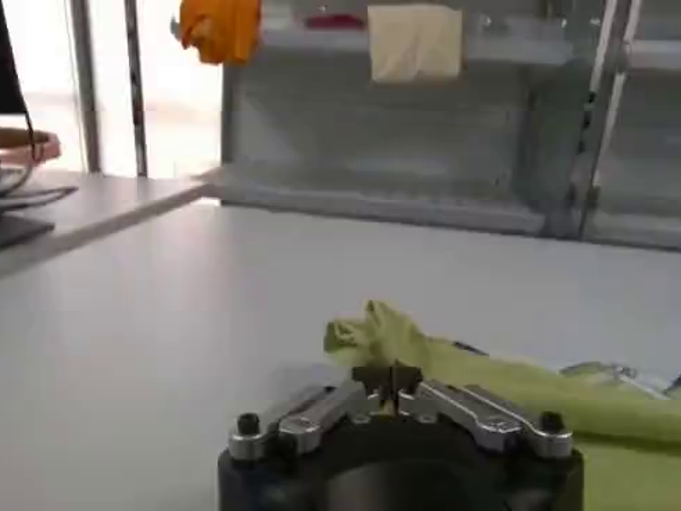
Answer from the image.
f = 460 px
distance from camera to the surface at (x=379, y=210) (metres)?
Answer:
1.064 m
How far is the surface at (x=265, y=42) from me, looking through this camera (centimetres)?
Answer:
104.3 cm
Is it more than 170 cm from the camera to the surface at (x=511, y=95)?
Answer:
no
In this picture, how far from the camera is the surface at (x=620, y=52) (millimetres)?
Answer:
811 mm
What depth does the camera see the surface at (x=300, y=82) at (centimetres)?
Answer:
139.4 cm
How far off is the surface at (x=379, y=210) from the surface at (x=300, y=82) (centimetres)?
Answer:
57.3 cm
